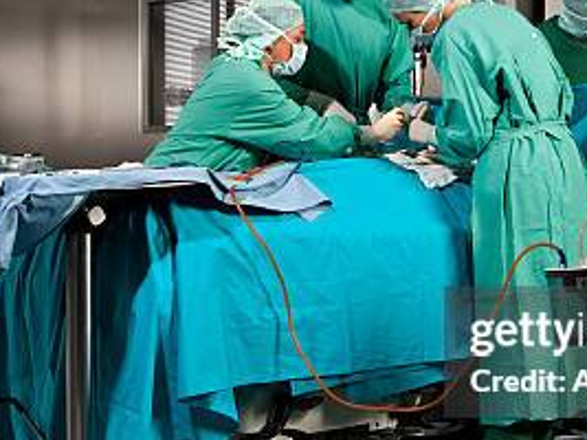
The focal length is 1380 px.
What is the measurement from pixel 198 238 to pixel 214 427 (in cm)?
50

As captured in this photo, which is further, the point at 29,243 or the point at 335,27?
the point at 335,27

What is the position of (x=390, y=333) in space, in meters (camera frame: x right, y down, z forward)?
(0.29, 0.34, 4.13)

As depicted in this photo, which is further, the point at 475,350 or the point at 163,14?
the point at 163,14

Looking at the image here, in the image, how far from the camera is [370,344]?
4087 mm

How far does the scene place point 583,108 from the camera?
4884 millimetres

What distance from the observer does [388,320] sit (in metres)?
4.12

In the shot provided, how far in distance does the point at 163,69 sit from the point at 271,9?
19.9 feet

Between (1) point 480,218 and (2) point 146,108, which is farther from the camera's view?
(2) point 146,108

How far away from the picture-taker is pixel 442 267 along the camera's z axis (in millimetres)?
4263

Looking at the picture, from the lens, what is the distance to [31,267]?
13.5ft

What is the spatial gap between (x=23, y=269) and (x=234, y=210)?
0.79 m

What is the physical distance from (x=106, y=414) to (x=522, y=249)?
1339 mm

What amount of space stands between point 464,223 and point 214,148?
2.73 feet

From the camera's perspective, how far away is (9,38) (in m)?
10.0

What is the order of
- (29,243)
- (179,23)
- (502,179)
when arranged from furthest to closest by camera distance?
(179,23) → (502,179) → (29,243)

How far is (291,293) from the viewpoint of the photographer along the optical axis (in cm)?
386

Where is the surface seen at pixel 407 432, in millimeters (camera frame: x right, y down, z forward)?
(373, 691, 4506)

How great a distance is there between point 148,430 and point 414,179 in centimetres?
129

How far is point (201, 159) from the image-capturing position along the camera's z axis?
13.7ft

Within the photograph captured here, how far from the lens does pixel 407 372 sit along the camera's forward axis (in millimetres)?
4230

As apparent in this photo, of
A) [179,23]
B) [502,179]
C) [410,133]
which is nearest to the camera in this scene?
[502,179]

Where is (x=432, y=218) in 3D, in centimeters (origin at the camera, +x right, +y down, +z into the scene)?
(43, 0, 427)
